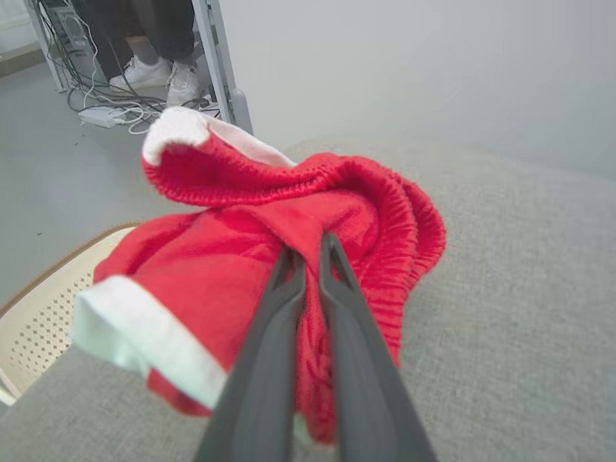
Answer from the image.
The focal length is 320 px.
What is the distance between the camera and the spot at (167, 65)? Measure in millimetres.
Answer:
1369 millimeters
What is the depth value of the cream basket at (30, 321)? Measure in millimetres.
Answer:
500 millimeters
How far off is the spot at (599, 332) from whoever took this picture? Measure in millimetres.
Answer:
152 millimeters
